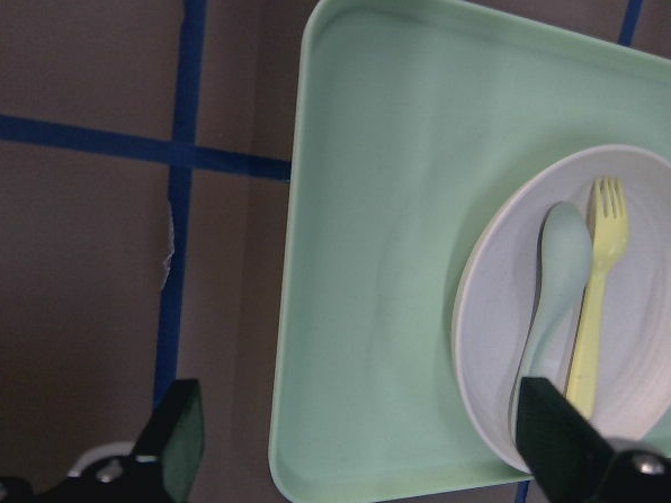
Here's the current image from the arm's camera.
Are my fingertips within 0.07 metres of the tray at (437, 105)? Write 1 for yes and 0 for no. 0
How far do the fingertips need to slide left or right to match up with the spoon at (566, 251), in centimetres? 12.5 centimetres to the right
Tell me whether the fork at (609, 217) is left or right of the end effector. Right
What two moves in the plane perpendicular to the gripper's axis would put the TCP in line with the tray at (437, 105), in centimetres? 4.6 centimetres to the right, 9.7 centimetres up
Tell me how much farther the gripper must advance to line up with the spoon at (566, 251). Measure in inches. Roughly 5.9 inches
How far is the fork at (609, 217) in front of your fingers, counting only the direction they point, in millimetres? Roughly 164 millimetres
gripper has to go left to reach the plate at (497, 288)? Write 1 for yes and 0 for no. 0
